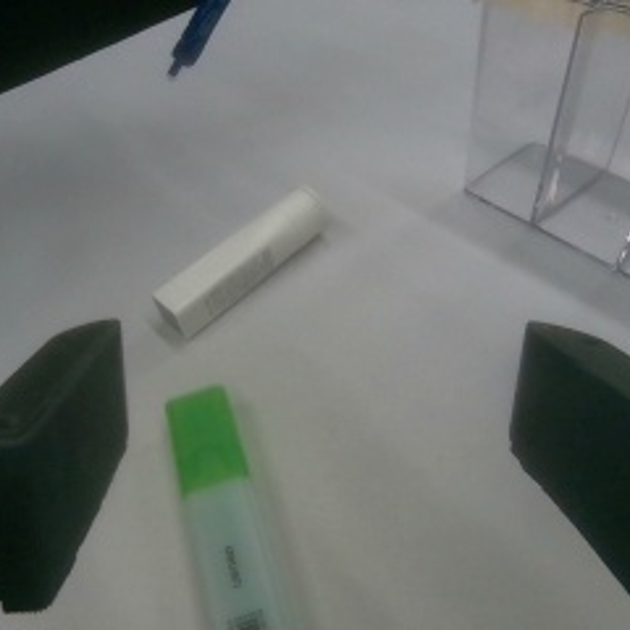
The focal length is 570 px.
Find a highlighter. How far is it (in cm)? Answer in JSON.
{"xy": [237, 568], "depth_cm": 16.8}
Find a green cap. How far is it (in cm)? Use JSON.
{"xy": [211, 463], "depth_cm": 19.3}
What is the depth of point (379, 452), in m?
0.20
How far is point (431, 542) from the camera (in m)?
0.18
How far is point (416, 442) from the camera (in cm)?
20.4
